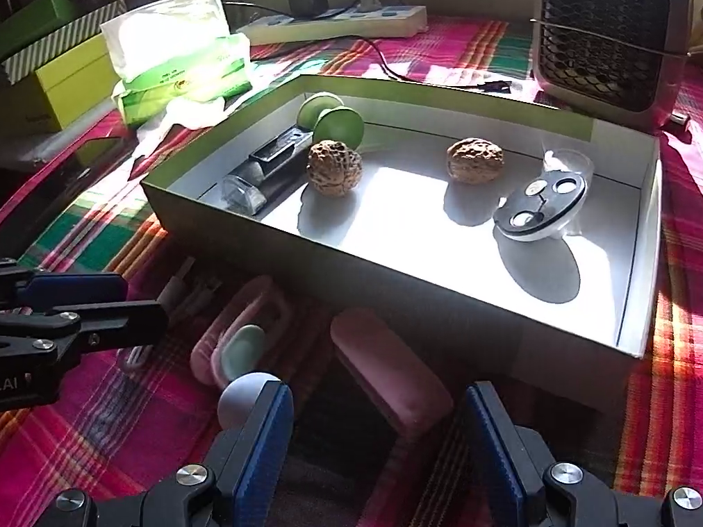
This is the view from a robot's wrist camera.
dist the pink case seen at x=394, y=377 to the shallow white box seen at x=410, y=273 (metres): 0.033
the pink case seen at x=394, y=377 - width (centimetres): 2.0
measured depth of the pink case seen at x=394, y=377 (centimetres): 13.3
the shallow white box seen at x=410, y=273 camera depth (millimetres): 135
